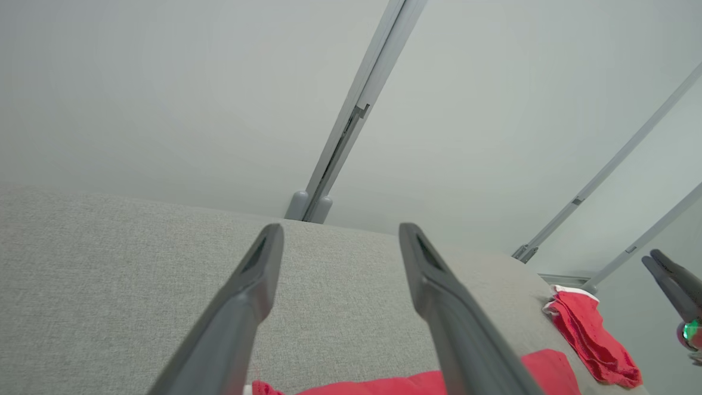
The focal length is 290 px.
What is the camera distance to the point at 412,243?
94 mm

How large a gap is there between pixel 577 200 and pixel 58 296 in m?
1.43

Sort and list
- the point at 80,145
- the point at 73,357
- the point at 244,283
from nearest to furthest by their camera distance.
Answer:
the point at 244,283 < the point at 73,357 < the point at 80,145

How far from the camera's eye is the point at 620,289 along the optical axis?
105.4cm

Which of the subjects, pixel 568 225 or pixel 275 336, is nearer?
pixel 275 336

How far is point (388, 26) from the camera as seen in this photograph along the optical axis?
1.912 ft

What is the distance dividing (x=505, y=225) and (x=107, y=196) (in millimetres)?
1163

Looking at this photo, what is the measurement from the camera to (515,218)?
108.2 cm

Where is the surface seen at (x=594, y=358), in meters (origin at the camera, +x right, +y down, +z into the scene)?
(0.392, 0.258, 0.436)

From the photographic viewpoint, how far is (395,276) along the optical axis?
407mm

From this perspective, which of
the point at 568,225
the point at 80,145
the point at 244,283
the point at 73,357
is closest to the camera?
the point at 244,283

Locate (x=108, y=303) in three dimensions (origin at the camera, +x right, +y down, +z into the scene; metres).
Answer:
(-0.193, 0.084, 0.217)

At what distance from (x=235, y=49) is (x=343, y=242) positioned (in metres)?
0.39

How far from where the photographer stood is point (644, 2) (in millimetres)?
726

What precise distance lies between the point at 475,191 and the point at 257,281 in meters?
0.95

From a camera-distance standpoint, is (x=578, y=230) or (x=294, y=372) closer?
(x=294, y=372)

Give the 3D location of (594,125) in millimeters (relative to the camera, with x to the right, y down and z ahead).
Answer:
(792, -234, 929)

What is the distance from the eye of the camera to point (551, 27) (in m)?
0.69

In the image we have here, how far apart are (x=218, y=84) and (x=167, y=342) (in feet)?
1.51

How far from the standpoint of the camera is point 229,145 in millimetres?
599

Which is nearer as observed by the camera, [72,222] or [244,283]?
[244,283]

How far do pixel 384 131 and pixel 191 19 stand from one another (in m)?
0.43

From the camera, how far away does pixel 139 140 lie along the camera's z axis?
535 mm
